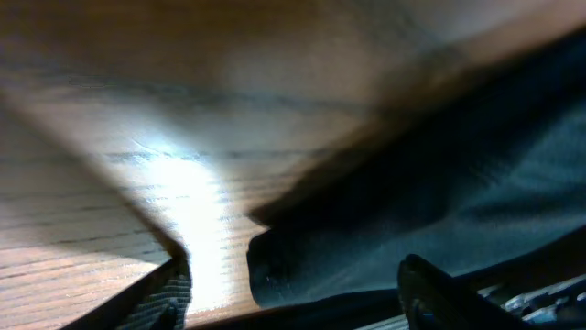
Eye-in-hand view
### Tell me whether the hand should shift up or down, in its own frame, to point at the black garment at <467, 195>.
Up

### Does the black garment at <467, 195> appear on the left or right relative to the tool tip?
Right

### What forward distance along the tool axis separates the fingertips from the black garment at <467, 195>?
~0.008 m

